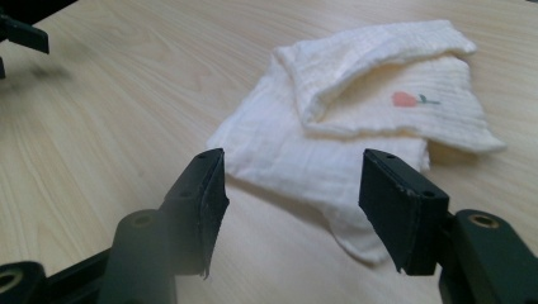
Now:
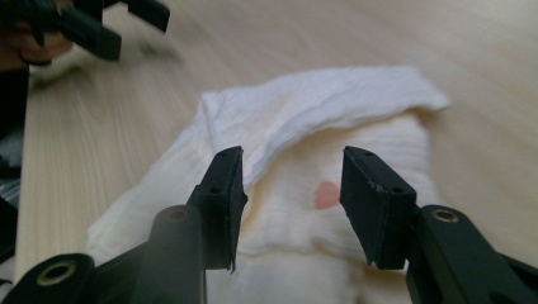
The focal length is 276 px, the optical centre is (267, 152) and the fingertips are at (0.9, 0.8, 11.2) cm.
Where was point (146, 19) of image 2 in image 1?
[27, 45]
